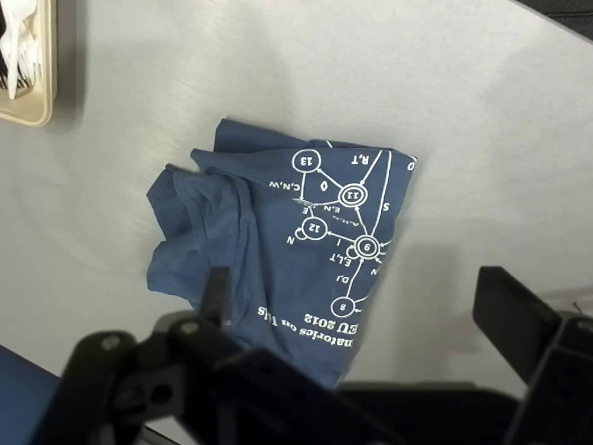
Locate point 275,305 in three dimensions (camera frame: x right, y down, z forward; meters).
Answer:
(-0.026, 0.101, 0.551)

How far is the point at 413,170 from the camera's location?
0.453 metres

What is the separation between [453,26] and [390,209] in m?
0.175

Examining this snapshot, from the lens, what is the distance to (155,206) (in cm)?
53.5

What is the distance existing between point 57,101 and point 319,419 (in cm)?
55.7

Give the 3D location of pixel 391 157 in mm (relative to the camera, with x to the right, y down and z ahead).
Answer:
(91, -63, 445)

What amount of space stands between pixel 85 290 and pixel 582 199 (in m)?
0.622

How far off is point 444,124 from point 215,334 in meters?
0.398

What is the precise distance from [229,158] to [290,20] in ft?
0.476

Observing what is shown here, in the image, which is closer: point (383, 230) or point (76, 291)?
point (383, 230)

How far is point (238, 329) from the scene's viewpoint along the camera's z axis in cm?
59.1

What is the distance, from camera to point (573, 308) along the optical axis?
0.514 meters

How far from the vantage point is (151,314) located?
25.04 inches

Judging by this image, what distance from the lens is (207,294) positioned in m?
0.133

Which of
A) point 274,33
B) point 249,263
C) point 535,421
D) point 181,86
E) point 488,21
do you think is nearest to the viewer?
point 535,421

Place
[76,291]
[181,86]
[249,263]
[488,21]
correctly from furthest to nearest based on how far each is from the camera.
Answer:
[76,291]
[249,263]
[181,86]
[488,21]

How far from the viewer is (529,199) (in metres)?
0.470

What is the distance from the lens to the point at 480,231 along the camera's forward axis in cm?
49.4

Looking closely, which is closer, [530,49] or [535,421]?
[535,421]

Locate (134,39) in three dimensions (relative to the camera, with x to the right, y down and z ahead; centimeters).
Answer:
(-17.3, -19.4, 47.2)

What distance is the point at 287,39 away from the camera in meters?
0.444

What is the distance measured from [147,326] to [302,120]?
1.253 ft

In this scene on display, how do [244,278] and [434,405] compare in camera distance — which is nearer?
[434,405]
